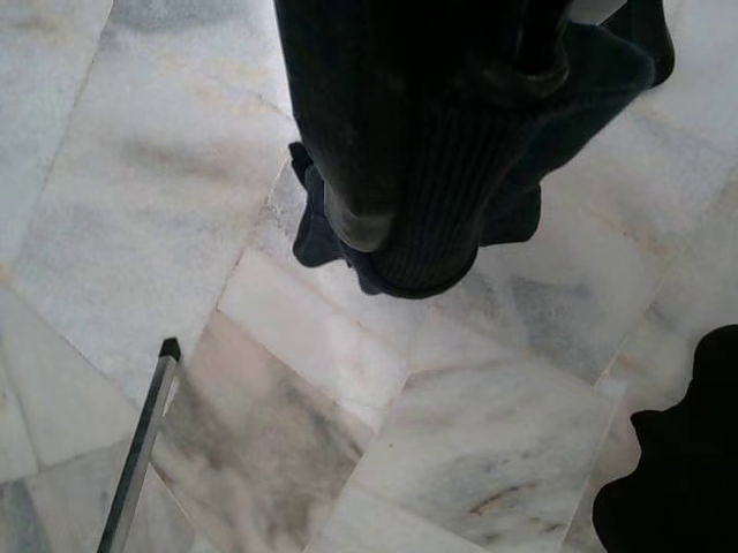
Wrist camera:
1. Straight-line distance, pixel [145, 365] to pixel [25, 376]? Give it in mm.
209
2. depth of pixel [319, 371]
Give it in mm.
677
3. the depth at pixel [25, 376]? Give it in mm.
734
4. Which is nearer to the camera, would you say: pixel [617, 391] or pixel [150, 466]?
pixel [617, 391]
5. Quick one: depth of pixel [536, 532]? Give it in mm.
684
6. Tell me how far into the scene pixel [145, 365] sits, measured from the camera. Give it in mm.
707
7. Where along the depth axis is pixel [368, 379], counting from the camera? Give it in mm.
670
